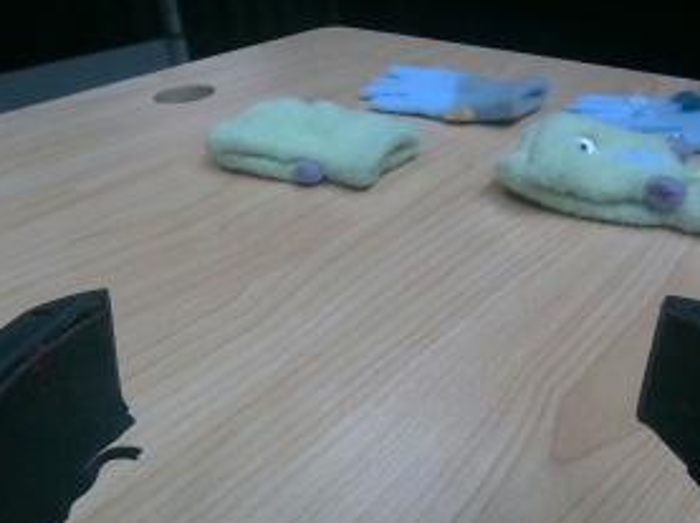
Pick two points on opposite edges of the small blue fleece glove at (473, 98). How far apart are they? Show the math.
Actual span ≈ 12.7 cm
Edge pixels: (366, 87), (541, 105)
Span in the image = √((541 − 366)² + (105 − 87)²) = 176 px
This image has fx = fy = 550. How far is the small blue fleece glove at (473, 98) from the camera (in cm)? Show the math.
Depth = focal length × actual span ÷ span in the image = 550 × 12.7 ÷ 176 = 39.7 cm
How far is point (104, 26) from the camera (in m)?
1.516
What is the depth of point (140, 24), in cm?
152.6
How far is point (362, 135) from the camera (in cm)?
29.9
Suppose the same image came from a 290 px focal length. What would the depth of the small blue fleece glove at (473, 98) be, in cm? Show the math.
Depth = focal length × actual span ÷ span in the image = 290 × 12.7 ÷ 176 = 20.9 cm
